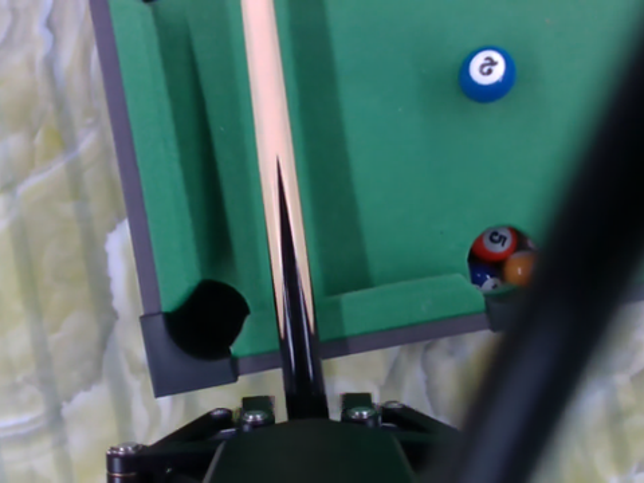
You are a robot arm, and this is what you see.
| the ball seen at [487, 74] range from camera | 0.27 meters |
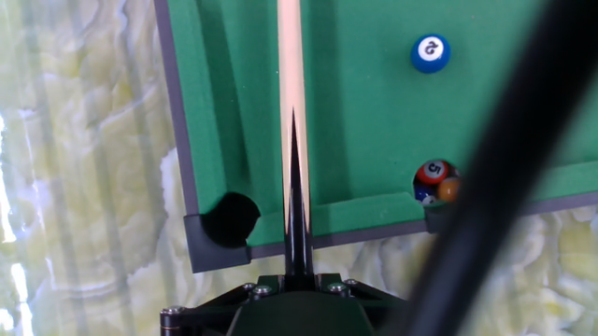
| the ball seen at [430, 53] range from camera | 0.27 meters |
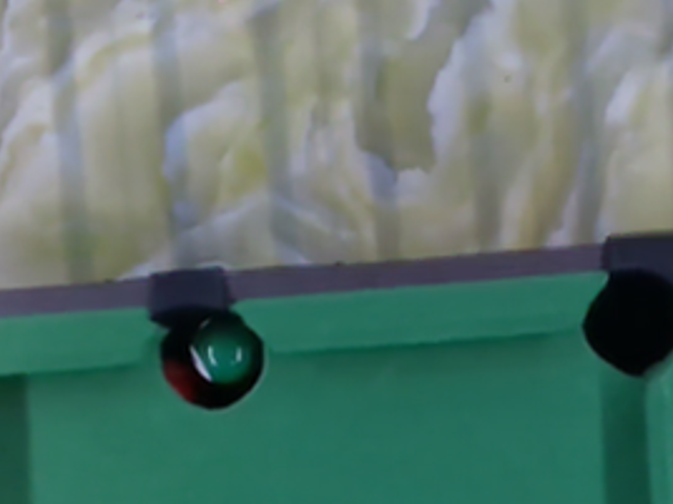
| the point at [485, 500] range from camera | 0.37 meters |
